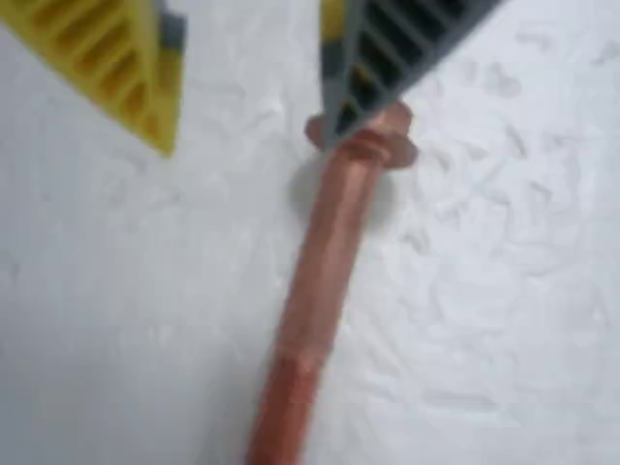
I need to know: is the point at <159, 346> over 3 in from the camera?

Yes

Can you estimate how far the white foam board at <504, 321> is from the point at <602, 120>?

3.2 in

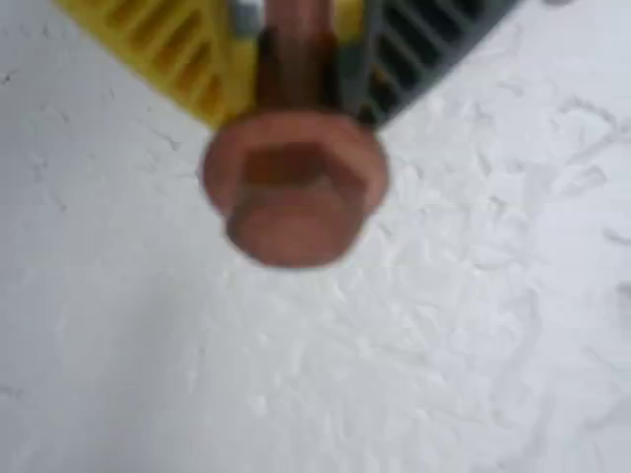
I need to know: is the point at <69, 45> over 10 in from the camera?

No

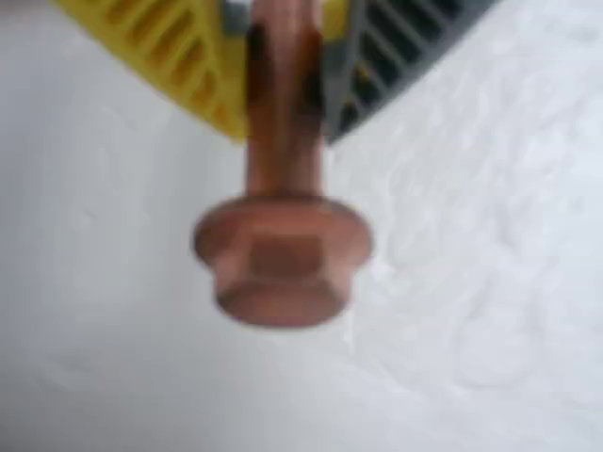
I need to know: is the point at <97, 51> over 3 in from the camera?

Yes

